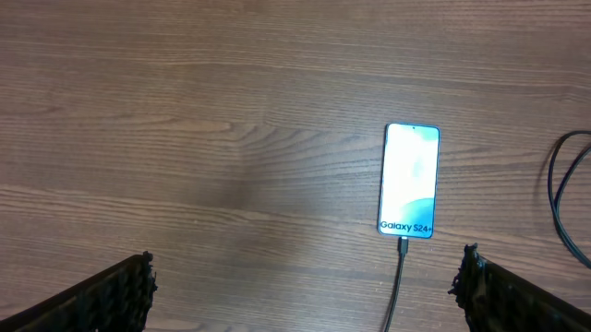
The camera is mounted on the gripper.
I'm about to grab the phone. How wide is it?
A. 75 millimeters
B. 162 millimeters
A.
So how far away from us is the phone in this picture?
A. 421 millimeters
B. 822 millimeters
A.
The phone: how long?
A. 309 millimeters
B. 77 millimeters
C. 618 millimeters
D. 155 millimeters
D.
